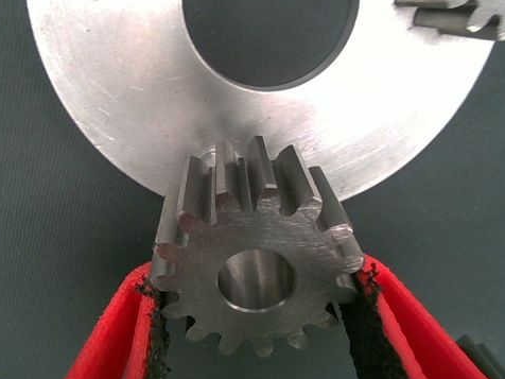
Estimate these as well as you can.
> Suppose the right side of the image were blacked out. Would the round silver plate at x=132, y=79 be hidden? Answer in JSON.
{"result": "no"}
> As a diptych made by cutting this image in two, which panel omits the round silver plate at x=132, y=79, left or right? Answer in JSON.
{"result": "right"}
